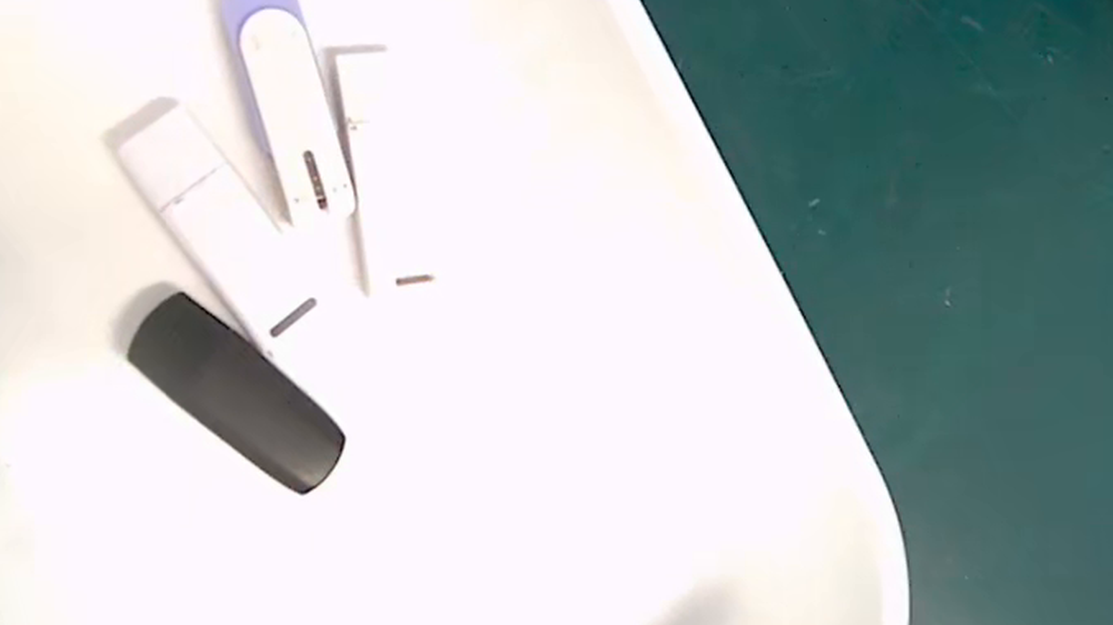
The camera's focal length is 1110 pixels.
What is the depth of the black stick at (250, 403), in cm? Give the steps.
Real span: about 5.3 cm
Opposite edges: (145, 319), (334, 470)
Span in pixels = sqrt((334 - 145)^2 + (470 - 319)^2) = 242 px
Depth = focal length * real span / span in pixels = 1110 * 5.3 / 242 = 24.3 cm
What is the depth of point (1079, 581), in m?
0.327
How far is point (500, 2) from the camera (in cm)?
26.3
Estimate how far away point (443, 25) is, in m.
0.276
